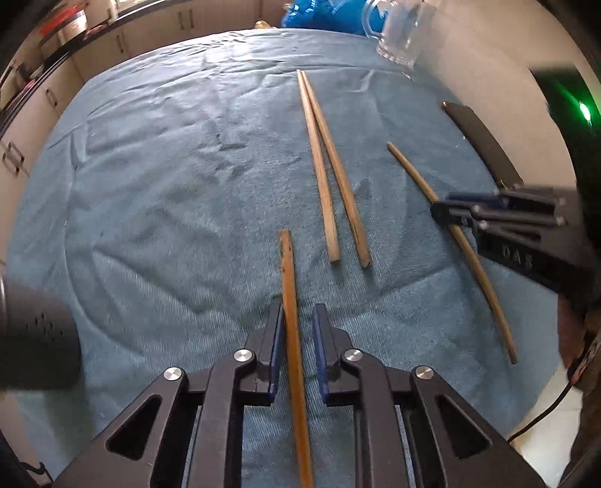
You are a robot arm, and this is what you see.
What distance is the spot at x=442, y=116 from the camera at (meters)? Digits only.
0.236
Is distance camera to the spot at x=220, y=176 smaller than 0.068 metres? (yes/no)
No.
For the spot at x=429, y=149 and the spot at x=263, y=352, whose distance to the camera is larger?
spot at x=429, y=149
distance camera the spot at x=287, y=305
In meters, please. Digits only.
0.127
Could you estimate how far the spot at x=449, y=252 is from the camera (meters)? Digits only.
0.158
